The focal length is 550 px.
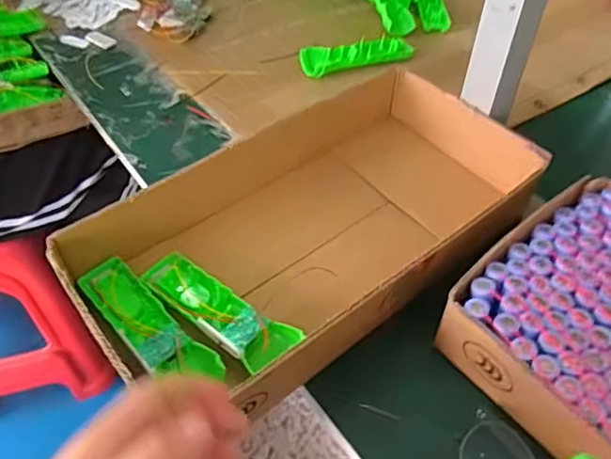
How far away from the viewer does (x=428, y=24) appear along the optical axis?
857 millimetres

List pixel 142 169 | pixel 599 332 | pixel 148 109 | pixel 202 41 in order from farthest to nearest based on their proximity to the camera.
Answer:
pixel 202 41, pixel 148 109, pixel 142 169, pixel 599 332

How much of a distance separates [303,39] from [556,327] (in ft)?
2.000

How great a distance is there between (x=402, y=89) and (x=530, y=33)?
0.151m

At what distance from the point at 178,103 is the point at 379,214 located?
1.094 ft

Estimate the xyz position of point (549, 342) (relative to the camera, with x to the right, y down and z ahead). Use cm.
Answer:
(17.4, 8.1, 39.5)

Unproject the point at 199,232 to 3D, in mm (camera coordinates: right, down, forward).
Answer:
(-106, 3, 552)

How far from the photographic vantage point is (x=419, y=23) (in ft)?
2.817

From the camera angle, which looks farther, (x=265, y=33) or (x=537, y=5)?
(x=265, y=33)

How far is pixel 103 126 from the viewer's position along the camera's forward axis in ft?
2.272

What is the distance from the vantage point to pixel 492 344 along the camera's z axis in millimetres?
406

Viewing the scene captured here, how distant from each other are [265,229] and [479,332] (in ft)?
0.777

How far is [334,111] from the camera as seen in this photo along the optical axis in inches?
23.48

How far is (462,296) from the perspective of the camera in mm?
426

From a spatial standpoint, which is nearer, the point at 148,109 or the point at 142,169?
the point at 142,169

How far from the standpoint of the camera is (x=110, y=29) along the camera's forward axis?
2.827 feet

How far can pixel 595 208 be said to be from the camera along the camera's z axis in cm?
49.1

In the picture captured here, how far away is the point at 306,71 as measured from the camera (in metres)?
0.743

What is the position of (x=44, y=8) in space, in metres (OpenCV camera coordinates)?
(-0.425, -0.359, 0.899)

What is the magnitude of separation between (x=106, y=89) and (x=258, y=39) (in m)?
0.238

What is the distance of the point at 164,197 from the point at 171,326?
0.410ft

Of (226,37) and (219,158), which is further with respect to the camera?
(226,37)

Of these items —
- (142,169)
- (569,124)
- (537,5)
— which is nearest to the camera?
(537,5)
